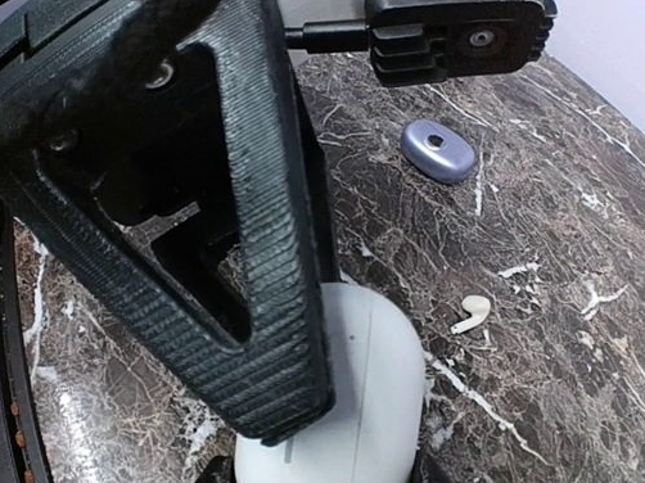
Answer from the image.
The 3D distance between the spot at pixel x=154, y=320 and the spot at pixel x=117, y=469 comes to sixteen centimetres.
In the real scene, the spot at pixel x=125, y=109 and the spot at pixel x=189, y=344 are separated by five centimetres, point to point.
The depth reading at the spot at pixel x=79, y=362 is twenty-one centimetres.
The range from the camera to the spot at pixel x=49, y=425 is eighteen centimetres.
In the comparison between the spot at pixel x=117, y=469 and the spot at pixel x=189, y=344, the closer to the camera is the spot at pixel x=189, y=344.
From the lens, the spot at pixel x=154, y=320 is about seven centimetres away.
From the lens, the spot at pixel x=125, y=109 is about eight centimetres away.
